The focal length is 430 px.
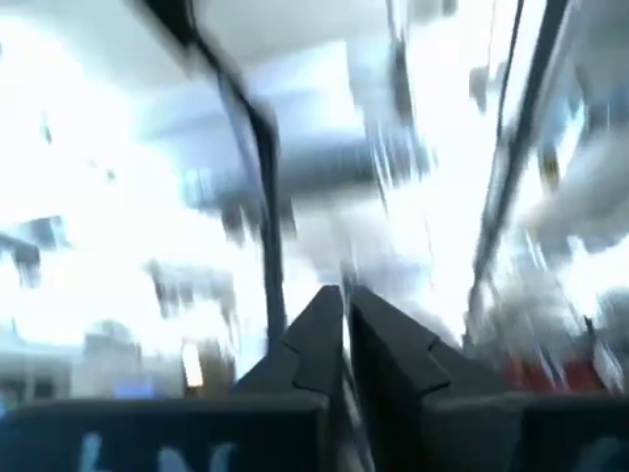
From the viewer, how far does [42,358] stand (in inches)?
130.75

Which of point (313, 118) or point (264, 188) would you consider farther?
point (313, 118)

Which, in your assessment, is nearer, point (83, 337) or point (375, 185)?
point (375, 185)

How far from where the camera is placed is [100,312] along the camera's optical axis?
357.4 centimetres

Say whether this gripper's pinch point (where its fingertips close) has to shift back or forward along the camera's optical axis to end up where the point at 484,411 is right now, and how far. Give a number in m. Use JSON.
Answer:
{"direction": "back", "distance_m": 0.062}

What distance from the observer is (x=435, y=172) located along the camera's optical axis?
2.889 meters

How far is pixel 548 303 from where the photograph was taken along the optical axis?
391.6cm

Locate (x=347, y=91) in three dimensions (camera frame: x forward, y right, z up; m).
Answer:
(2.321, 0.183, 0.799)

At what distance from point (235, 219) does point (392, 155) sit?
4.290ft

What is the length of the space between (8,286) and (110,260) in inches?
30.34

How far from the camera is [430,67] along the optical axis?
217.2 cm

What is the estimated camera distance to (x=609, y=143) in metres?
2.566

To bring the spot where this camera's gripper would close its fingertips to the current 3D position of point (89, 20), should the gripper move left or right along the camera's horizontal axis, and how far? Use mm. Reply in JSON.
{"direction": "left", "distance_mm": 970}

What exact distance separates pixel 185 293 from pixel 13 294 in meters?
1.343

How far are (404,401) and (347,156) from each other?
277.7cm

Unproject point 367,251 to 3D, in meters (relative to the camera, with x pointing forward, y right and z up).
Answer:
(3.773, 0.470, -0.132)

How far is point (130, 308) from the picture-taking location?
368.8cm

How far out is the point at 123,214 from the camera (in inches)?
124.22

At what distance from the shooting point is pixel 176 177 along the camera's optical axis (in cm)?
283.7

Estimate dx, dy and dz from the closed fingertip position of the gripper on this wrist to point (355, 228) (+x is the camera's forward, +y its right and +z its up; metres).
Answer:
(3.380, 0.328, 0.078)

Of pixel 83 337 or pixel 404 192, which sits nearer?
pixel 404 192

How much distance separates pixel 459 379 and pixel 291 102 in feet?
8.066

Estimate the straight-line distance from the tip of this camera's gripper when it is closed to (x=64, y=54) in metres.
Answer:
2.315

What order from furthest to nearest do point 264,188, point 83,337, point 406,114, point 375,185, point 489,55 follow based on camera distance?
point 83,337 > point 375,185 > point 406,114 > point 489,55 > point 264,188

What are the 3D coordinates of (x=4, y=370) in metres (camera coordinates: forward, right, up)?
(3.184, -2.375, -1.029)

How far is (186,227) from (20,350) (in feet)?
5.291

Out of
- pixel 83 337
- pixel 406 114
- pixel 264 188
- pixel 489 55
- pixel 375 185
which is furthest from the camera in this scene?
pixel 83 337
